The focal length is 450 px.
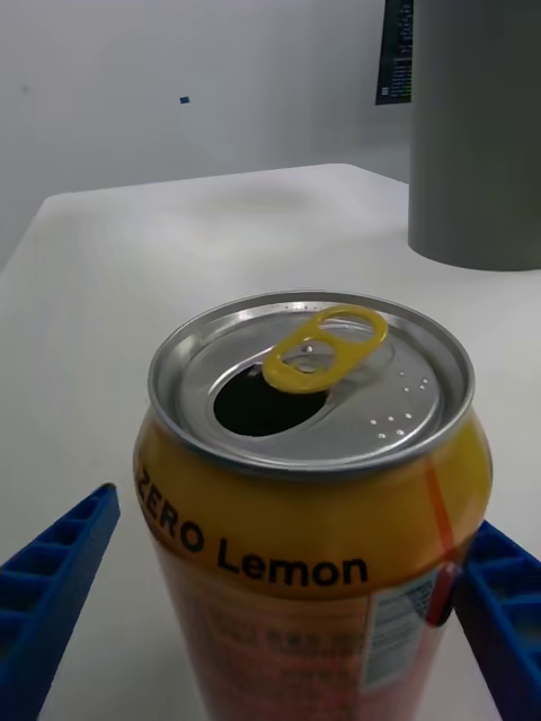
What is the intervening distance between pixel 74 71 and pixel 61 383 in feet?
4.737

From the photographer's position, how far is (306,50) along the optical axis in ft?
4.629

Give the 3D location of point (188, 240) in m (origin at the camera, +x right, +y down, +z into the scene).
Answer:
(-0.095, -0.152, 0.545)

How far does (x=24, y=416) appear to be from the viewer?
0.261 metres

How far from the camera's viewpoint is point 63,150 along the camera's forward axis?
142.0 cm

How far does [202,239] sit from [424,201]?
26.1 cm

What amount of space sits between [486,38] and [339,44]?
4.423ft

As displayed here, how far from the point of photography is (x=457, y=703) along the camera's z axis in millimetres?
134

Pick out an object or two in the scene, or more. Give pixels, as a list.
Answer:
- can [316,507]

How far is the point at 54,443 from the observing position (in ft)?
0.788

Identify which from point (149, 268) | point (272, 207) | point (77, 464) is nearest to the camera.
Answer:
point (77, 464)

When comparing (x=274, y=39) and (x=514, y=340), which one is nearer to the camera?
(x=514, y=340)

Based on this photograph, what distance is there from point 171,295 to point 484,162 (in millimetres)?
295

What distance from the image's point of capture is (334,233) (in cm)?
55.0

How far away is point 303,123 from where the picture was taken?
5.011 feet

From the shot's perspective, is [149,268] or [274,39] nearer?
[149,268]

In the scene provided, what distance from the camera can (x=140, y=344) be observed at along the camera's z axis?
0.332 m

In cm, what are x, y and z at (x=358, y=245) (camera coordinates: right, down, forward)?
(10.6, -13.6, 50.7)
